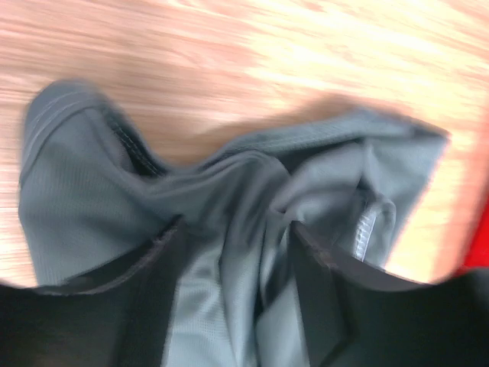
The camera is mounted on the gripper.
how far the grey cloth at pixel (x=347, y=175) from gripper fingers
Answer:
~0.064 m
